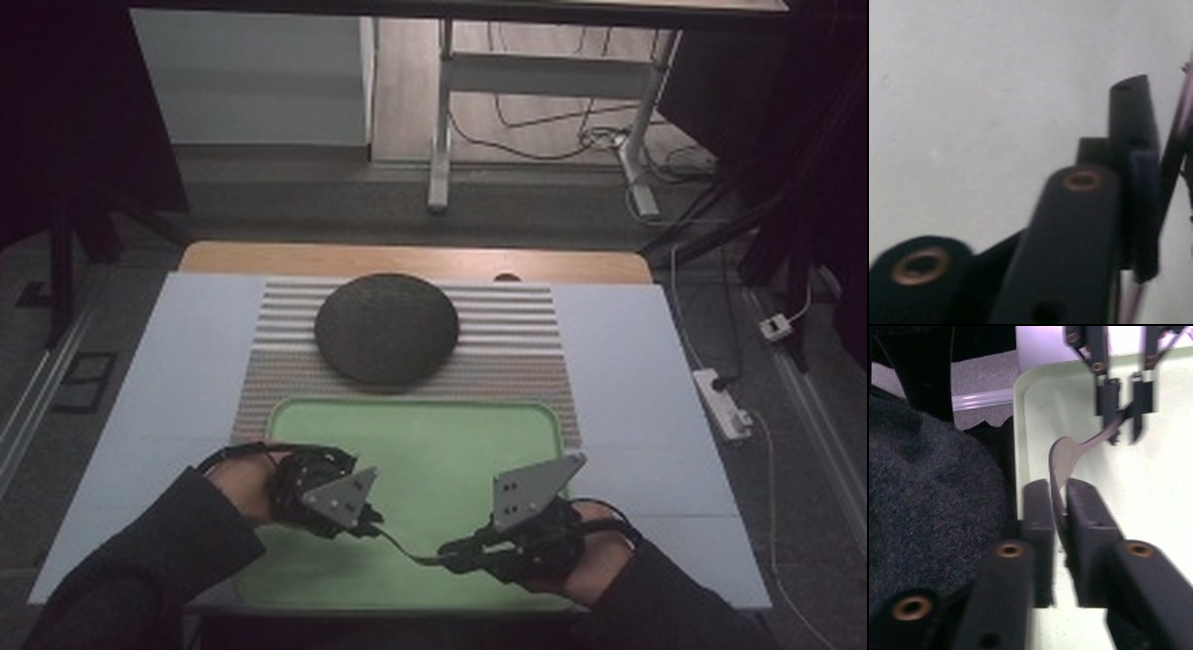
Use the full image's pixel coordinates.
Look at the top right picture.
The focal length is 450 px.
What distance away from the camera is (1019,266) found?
0.208 feet

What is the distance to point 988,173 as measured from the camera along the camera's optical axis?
0.552 ft

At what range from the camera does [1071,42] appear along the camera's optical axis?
0.536 ft

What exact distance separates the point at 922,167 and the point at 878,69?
4.5cm

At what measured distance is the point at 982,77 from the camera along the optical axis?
0.574 feet

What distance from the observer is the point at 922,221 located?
17.6 centimetres

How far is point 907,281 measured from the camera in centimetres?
6.8

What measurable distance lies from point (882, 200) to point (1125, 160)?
124 mm

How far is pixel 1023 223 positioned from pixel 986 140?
34 millimetres

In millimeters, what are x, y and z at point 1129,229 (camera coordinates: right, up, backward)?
(19, -13, -84)

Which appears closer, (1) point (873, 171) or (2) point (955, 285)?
(2) point (955, 285)

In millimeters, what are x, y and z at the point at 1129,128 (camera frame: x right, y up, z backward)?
(20, 7, -88)

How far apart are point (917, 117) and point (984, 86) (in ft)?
0.094

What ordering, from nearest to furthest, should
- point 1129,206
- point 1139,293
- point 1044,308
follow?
point 1044,308 → point 1129,206 → point 1139,293

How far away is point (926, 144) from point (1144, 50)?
3.45 inches

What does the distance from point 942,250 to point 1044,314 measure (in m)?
0.022

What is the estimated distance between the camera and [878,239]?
0.595 ft

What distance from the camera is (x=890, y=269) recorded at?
0.231 feet

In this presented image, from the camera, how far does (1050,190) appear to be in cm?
7.9

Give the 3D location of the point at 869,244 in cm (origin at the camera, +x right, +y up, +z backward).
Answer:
(-5.7, -3.0, -18.2)

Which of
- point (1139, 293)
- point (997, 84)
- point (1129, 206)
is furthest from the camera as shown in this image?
point (997, 84)

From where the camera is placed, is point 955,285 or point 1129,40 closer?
point 955,285

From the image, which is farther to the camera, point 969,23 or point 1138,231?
point 969,23
